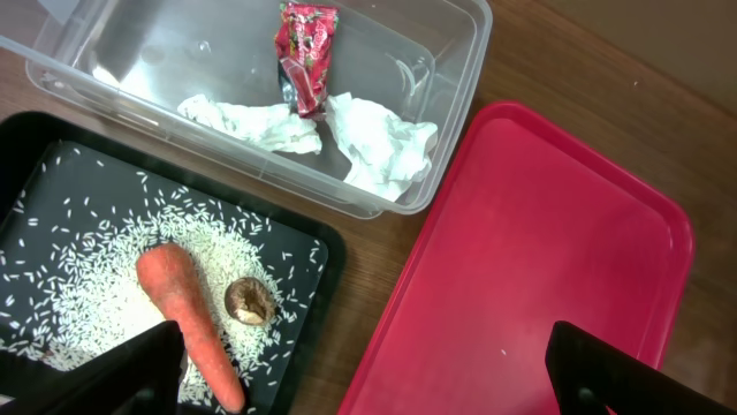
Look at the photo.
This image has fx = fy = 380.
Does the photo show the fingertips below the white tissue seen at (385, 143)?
Yes

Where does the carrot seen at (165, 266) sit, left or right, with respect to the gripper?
Left

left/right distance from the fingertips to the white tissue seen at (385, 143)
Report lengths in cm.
1.3 cm to the right

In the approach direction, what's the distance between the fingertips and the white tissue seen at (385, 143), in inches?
9.0 in

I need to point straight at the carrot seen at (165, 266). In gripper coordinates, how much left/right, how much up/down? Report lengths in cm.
15.2 cm to the left, 8.9 cm down

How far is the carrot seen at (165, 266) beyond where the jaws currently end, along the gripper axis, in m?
0.158 m

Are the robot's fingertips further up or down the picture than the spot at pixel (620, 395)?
Up

